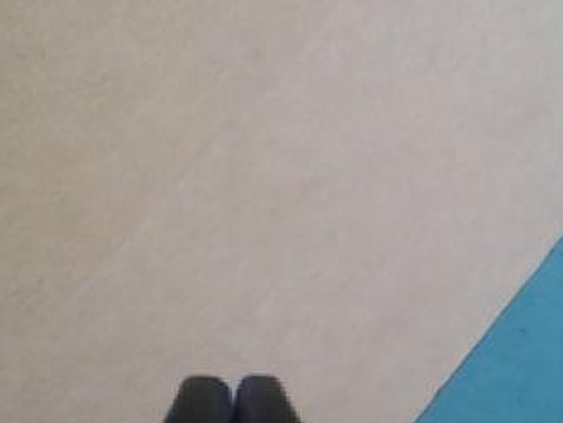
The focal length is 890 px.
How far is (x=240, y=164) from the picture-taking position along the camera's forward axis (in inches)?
10.95

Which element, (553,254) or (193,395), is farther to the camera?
(553,254)

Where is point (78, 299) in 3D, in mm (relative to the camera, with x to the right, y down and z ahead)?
(-61, 26, 262)

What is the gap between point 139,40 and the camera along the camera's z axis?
11.49 inches

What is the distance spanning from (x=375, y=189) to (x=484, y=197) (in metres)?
0.033

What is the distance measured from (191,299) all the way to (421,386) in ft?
0.232

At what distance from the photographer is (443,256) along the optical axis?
270 mm

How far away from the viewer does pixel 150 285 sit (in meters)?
0.265

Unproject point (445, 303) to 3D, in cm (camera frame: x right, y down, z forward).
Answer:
(4.8, 2.7, 26.5)

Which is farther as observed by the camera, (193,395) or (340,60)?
(340,60)

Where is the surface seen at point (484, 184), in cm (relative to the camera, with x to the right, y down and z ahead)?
(6.2, -0.8, 27.7)

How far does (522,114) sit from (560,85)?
16mm

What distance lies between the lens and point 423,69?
0.290m

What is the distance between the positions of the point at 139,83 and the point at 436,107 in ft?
0.313

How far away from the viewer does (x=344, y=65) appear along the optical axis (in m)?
0.290

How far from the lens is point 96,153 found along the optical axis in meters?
0.278

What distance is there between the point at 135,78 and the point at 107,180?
3.7 centimetres

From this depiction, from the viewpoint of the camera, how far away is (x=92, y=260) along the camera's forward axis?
0.266m

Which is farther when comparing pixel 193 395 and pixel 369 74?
pixel 369 74

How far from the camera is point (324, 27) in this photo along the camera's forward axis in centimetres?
29.4

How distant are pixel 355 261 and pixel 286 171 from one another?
0.035m
